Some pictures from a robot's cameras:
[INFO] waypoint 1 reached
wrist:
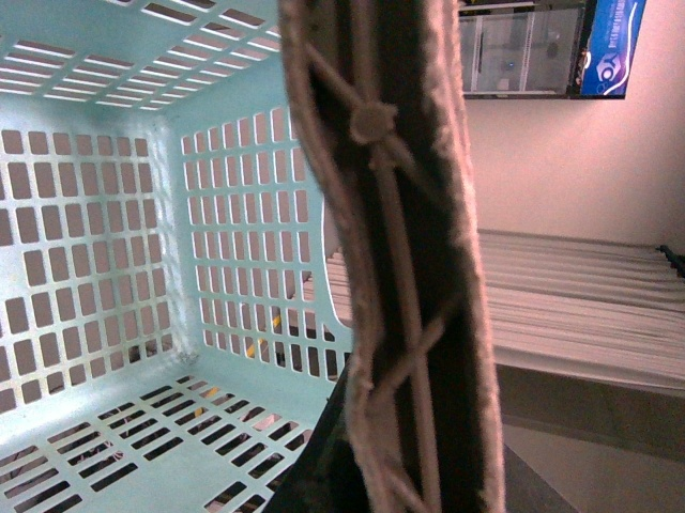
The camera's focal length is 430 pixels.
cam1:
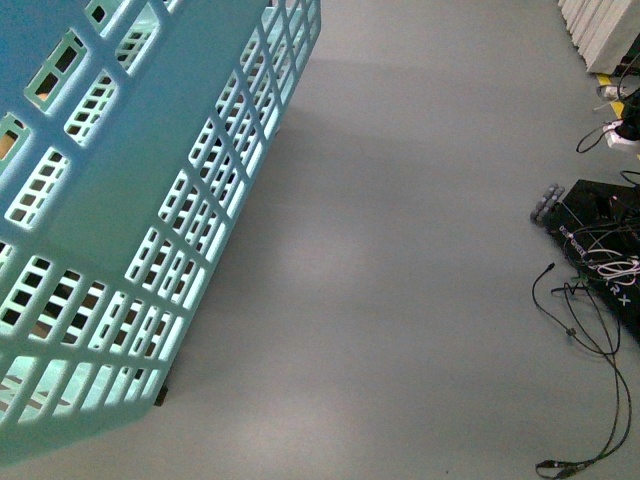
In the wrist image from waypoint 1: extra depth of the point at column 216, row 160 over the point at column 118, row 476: 2.5 inches
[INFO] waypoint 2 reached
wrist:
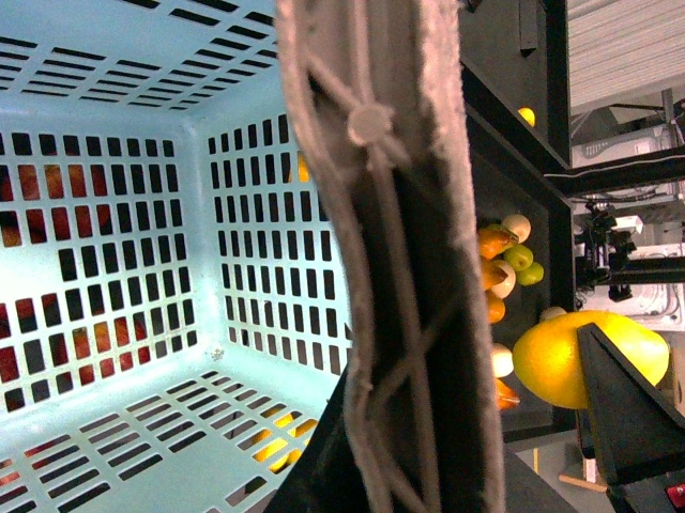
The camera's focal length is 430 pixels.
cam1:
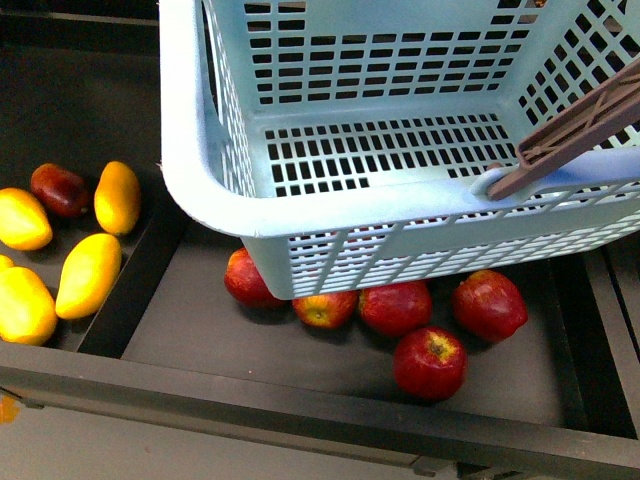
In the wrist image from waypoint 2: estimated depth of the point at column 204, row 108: 11.8 inches
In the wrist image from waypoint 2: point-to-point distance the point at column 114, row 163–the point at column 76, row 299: 3.8 inches
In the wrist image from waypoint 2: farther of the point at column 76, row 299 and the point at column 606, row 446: The point at column 76, row 299
